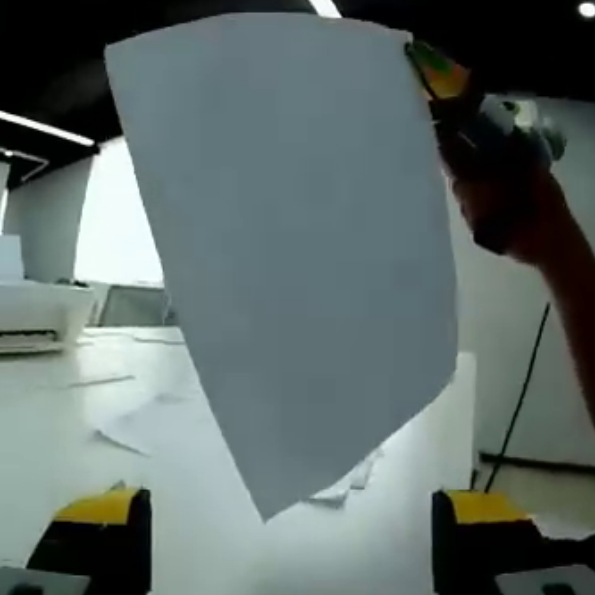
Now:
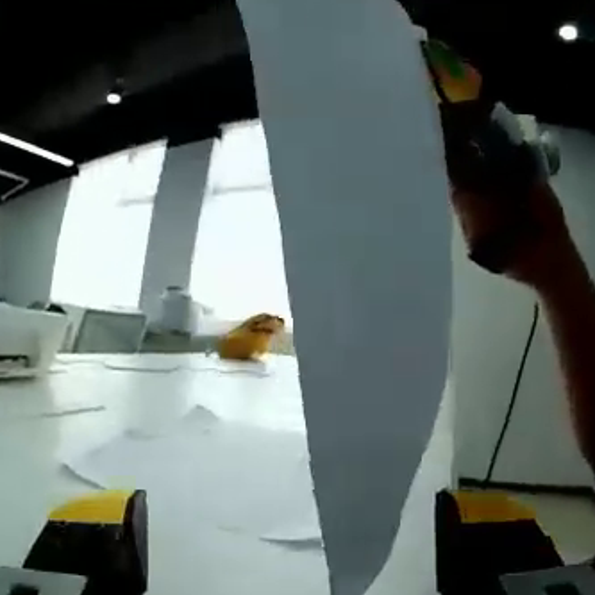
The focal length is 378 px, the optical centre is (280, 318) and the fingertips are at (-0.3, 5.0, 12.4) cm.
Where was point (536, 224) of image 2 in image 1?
[537, 207]
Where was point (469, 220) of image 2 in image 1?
[468, 206]
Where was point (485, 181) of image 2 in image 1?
[480, 169]
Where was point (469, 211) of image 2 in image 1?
[468, 198]
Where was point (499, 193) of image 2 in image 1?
[497, 180]
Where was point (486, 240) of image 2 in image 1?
[487, 223]
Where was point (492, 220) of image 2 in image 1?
[492, 205]
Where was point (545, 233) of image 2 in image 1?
[546, 215]
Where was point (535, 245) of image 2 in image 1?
[536, 227]
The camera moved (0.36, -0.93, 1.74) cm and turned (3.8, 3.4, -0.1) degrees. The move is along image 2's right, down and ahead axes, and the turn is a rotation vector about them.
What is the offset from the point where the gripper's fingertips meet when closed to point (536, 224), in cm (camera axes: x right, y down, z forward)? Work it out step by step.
Match in image 1: (537, 207)
Lens distortion: too large to triangulate
Depth ≈ 23.7 cm
Right of the camera ≈ 19.9 cm
Down from the camera ≈ -7.3 cm
From the fingertips = (right, down, depth) − fingertips = (19.9, -7.3, 23.7) − (-0.3, 5.0, 12.4) = (20.2, -12.3, 11.3) cm
Would closing now pinch that exact spot? no
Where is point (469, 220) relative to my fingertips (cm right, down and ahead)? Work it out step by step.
Match in image 1: (468, 206)
Lens distortion: too large to triangulate
Depth ≈ 25.5 cm
Right of the camera ≈ 14.4 cm
Down from the camera ≈ -7.5 cm
From the fingertips = (right, down, depth) − fingertips = (14.4, -7.5, 25.5) − (-0.3, 5.0, 12.4) = (14.7, -12.5, 13.1) cm
Would closing now pinch that exact spot? no
